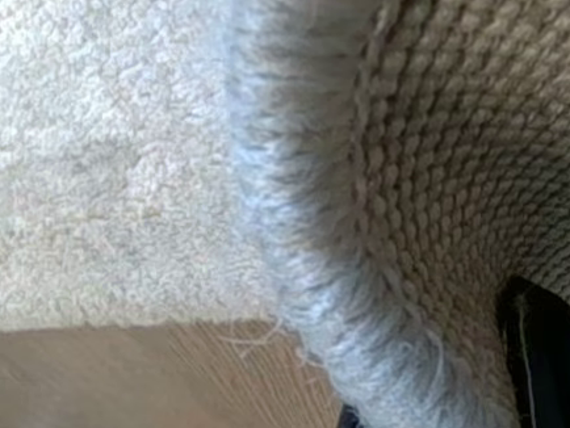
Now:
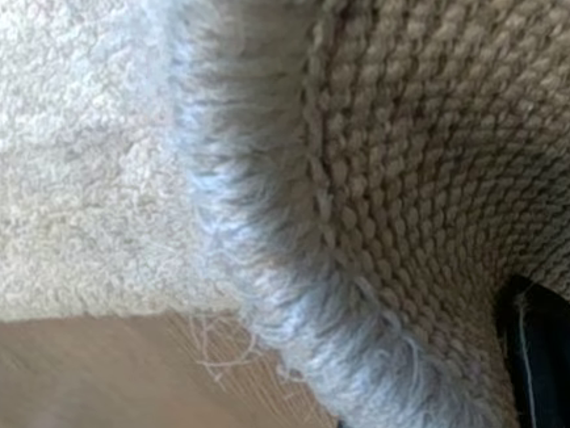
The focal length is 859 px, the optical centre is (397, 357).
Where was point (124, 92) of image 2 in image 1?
[133, 107]
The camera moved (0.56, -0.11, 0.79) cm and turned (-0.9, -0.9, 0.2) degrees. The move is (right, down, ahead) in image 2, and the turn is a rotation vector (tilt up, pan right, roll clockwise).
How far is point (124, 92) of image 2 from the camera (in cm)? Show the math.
In image 1: (133, 107)
Lens distortion: small
Corrected for the turn = (133, 107) rotated by (0.9, 0.9, -0.2) degrees = (146, 94)
Shift in x = 146 − 124 = 22 px
Pixels from centre = 146 − 397 = -251 px
Depth = (focal length × move right − pixels from centre × move ahead) ÷ shift = (859 × 0.56 − (-251) × 0.79) ÷ 22 = (481.04 − (-198.29)) ÷ 22 = 679.33 ÷ 22 = 30.9 cm
